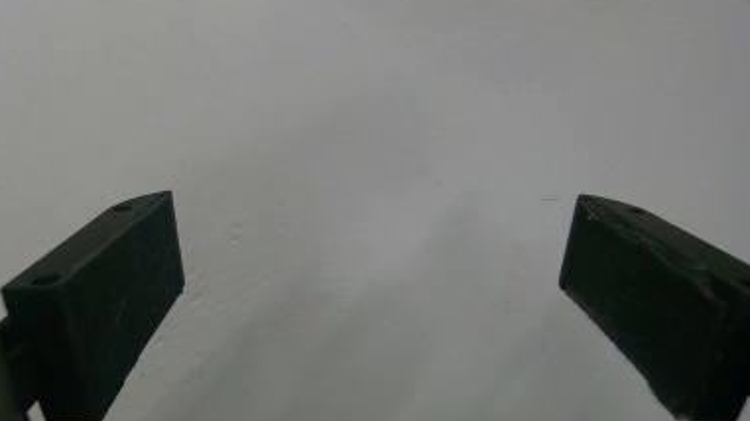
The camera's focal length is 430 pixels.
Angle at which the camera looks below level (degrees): 61
